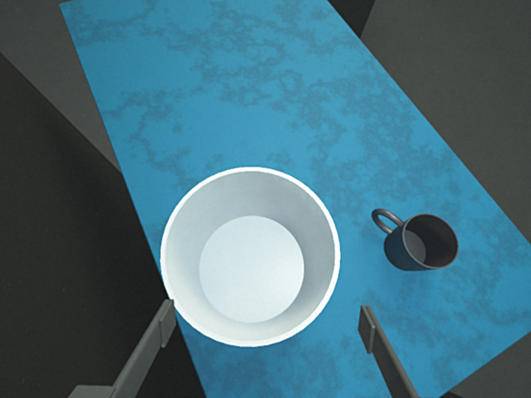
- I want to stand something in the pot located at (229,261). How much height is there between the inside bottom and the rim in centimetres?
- 15 cm.
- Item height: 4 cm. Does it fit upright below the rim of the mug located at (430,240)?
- Yes.
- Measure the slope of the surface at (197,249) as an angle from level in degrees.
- 84 degrees.
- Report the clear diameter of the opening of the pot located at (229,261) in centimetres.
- 17 cm.
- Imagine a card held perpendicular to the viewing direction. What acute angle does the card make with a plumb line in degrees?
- 69 degrees.
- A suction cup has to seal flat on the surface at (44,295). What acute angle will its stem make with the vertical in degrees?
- 90 degrees.
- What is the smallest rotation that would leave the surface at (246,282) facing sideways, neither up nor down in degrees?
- 90 degrees.
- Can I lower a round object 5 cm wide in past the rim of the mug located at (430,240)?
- Yes.
